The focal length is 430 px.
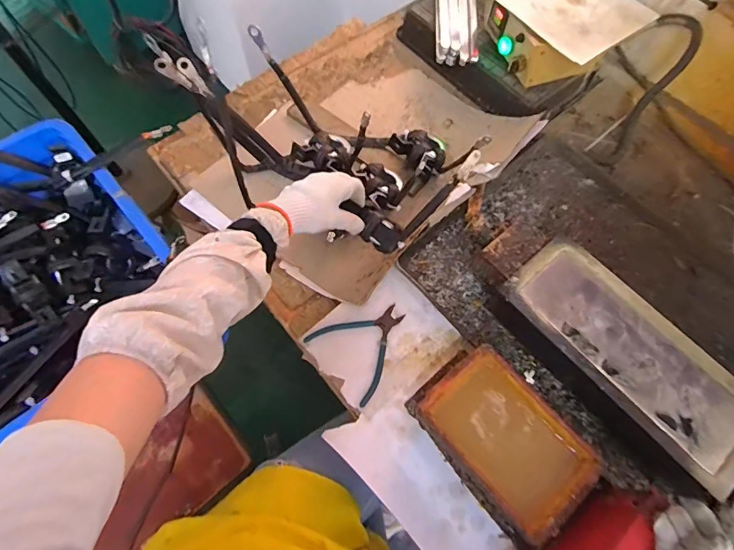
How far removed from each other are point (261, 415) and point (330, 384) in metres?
0.944

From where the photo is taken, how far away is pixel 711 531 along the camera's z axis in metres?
0.385

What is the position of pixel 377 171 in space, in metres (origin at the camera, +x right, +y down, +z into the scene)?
(0.017, -0.176, 0.725)

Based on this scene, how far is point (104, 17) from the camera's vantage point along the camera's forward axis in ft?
5.672

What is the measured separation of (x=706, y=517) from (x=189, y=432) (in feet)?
2.187

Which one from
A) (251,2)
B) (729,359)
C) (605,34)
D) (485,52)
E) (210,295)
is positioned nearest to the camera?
(210,295)

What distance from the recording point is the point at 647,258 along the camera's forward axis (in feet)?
2.267

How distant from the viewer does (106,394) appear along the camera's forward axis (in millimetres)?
306

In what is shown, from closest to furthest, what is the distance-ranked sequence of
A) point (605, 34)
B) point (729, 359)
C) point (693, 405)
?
point (693, 405) < point (729, 359) < point (605, 34)

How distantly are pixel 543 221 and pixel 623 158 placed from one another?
9.37 inches

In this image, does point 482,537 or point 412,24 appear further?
point 412,24

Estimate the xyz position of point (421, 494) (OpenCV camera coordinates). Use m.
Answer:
(0.071, 0.284, 0.546)

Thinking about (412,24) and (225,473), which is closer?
(225,473)

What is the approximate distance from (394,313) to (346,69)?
55.4cm

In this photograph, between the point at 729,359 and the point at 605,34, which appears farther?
the point at 605,34

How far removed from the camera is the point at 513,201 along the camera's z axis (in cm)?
73.4

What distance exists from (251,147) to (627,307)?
652mm

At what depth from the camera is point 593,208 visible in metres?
0.731

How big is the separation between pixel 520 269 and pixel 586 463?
0.255 m

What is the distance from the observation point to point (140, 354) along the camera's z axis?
0.337 meters

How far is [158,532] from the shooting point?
585 mm

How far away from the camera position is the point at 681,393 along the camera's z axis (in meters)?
0.528

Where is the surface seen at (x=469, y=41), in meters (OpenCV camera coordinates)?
(0.194, -0.439, 0.803)
